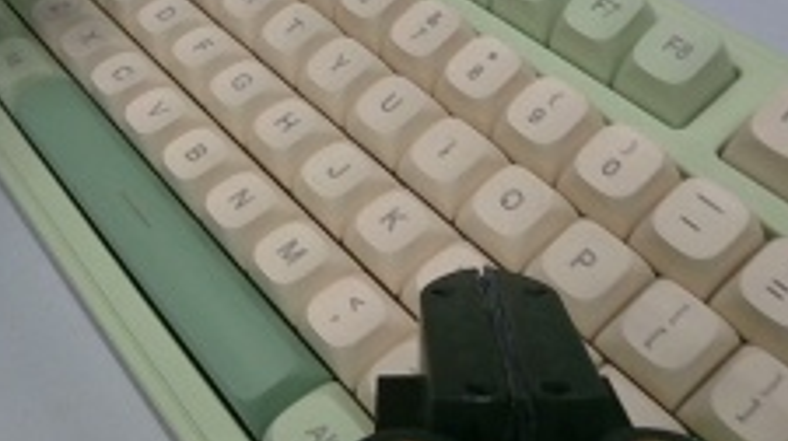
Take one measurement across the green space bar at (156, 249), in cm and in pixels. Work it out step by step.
Real size ≈ 1.7 cm
Edges: (130, 271), (194, 217)
Apparent size = √((194 - 130)² + (271 - 217)²) = 84 px
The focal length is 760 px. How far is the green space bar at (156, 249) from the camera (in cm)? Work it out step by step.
Depth = focal length × real size / apparent size = 760 × 1.7 / 84 = 15.4 cm
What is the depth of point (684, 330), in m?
0.13
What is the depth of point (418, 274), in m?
0.14
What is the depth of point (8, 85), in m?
0.20
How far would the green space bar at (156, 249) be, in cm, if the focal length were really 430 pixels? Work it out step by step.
Depth = focal length × real size / apparent size = 430 × 1.7 / 84 = 8.7 cm
